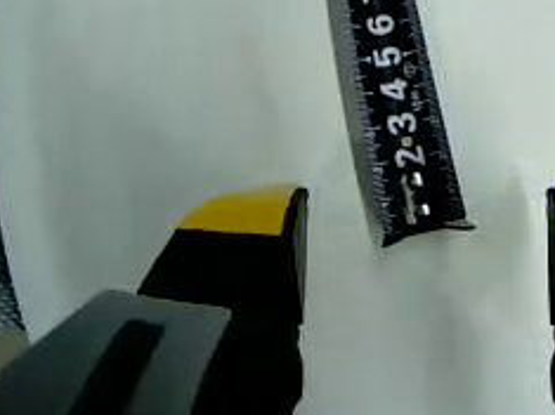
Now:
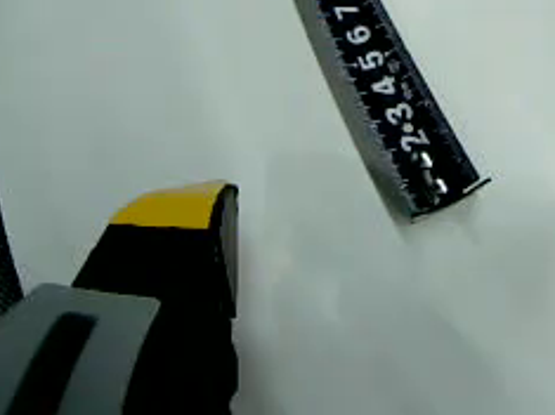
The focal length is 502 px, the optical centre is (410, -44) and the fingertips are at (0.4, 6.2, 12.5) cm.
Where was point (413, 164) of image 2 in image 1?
[401, 184]
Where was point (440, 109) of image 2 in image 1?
[445, 131]
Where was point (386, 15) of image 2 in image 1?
[415, 9]
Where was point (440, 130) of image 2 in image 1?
[439, 154]
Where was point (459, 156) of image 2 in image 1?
[451, 187]
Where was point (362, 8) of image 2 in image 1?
out of view
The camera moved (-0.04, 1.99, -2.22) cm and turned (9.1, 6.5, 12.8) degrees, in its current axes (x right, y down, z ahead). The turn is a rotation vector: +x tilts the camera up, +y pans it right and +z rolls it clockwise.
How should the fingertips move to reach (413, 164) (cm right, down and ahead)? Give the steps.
Match in image 1: (401, 184)
Lens distortion: large, but it has little effect on this depth
With the camera's turn undone = (401, 184) rotated by (-9.1, -6.5, -12.8) degrees = (406, 291)
Parallax in y = 291 - 164 = 127 px
Pixels from centre = 291 - (-44) = 335 px
Depth = (focal length · move down - pixels from centre · move ahead) / parallax = (502 · 1.99 - 335 · (-2.22)) / 127 = (998.98 - (-743.7)) / 127 = 1742.68 / 127 = 13.7 cm
Right of the camera ≈ 0.1 cm
Down from the camera ≈ 6.0 cm
From the fingertips = (right, down, depth) - fingertips = (0.1, 6.0, 13.7) - (0.4, 6.2, 12.5) = (-0.3, -0.2, 1.2) cm
Between the fingers? maybe
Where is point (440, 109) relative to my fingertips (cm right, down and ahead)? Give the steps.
Match in image 1: (445, 131)
Lens distortion: small
With the camera's turn undone = (445, 131) rotated by (-9.1, -6.5, -12.8) degrees = (438, 218)
Parallax in y = 218 - 109 = 109 px
Pixels from centre = 218 - (-44) = 262 px
Depth = (focal length · move down - pixels from centre · move ahead) / parallax = (502 · 1.99 - 262 · (-2.22)) / 109 = (998.98 - (-581.64)) / 109 = 1580.62 / 109 = 14.5 cm
Right of the camera ≈ 0.9 cm
Down from the camera ≈ 4.6 cm
From the fingertips = (right, down, depth) - fingertips = (0.9, 4.6, 14.5) - (0.4, 6.2, 12.5) = (0.5, -1.6, 2.0) cm
Between the fingers? no
